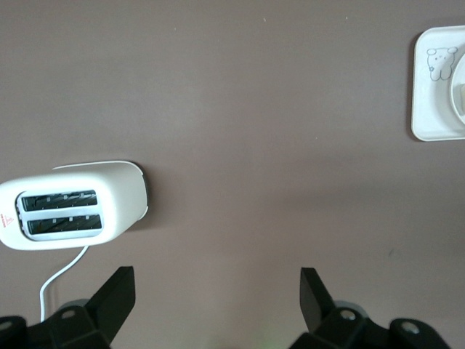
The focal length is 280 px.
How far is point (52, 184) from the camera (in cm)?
43.2
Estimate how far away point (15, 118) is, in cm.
58.9
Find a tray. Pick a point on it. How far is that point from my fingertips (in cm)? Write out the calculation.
Where the fingertips would meet: at (217, 284), depth ≈ 16.4 cm
Tray: at (439, 47), depth ≈ 56.2 cm
Ahead = object depth - fingertip depth = 56.2 - 16.4 = 39.8 cm
Right of the fingertips ≈ 42.3 cm
Down from the fingertips ≈ -32.4 cm
Straight-line distance = sqrt(ahead^2 + right^2 + down^2) = sqrt(39.8^2 + 42.3^2 + (-32.4)^2) = 66.5 cm
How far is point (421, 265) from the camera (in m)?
0.636
